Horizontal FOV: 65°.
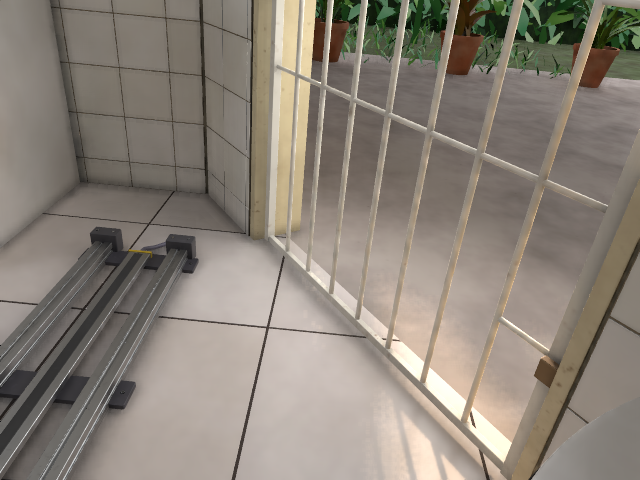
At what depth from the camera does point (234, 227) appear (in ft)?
4.988

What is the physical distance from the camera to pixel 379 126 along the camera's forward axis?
101.95 inches

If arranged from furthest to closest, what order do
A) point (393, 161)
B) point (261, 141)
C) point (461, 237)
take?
point (393, 161) → point (261, 141) → point (461, 237)

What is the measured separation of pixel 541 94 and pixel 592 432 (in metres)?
3.750

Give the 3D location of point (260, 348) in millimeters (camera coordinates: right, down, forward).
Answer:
(-127, 232, 1066)

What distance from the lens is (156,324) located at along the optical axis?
3.626ft

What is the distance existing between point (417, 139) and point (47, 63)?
1.618 m

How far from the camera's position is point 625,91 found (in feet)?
13.218

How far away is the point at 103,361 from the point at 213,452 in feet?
0.929

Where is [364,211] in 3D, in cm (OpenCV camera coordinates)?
(15.1, -9.7, 169.3)

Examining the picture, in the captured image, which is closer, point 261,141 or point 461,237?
point 461,237

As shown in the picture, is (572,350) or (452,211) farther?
(452,211)

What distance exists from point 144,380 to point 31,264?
539mm

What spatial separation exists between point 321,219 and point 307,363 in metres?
0.662

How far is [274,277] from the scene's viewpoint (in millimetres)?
1304

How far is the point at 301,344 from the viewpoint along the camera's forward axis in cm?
108.7

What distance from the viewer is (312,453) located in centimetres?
85.1

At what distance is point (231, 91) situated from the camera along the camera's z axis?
137.2 cm

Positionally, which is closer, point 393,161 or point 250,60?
point 250,60

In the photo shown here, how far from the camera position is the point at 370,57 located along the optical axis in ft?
14.582

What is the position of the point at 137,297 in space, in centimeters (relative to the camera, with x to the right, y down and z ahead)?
(-43.3, 13.7, 118.3)

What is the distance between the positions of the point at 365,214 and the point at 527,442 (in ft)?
3.359

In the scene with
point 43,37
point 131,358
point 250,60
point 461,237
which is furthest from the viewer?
point 43,37
